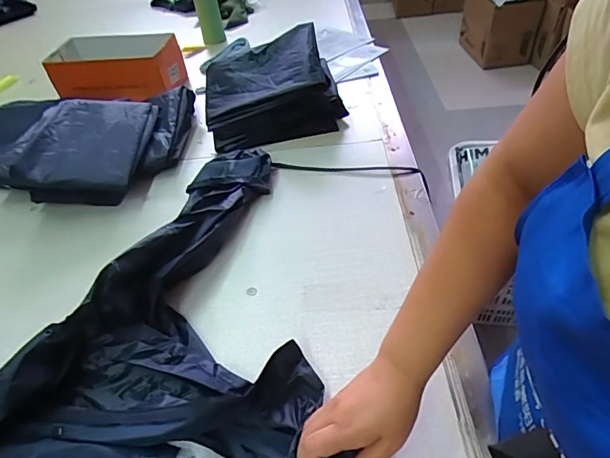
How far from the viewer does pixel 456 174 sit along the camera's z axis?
1.588 metres

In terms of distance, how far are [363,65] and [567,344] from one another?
1150 mm

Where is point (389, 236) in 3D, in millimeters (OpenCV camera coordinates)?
(135, 13, 676)

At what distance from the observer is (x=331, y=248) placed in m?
0.664

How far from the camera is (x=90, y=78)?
99.0cm

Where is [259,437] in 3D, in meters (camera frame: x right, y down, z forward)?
(-0.050, 0.226, 0.455)

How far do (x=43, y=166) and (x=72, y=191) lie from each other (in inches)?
2.34

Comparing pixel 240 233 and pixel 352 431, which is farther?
pixel 240 233

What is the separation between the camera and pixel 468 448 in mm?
442

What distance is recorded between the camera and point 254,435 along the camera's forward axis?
0.456 meters

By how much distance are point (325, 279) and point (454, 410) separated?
0.242m

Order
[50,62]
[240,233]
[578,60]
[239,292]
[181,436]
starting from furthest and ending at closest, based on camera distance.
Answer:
[50,62]
[240,233]
[239,292]
[181,436]
[578,60]

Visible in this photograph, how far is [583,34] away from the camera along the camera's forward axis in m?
0.263

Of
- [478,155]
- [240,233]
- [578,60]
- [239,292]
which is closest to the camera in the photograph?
[578,60]

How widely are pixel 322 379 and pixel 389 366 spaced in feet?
0.439

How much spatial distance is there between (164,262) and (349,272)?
10.46 inches

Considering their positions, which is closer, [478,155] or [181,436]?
[181,436]

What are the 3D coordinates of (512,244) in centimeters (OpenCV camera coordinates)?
(18.5, 1.4, 37.4)

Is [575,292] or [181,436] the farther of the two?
[181,436]

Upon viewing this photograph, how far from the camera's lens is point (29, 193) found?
2.648 feet

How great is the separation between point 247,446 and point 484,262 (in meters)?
0.312

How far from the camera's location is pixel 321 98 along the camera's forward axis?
88.0 cm

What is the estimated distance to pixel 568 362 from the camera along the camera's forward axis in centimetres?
19.7
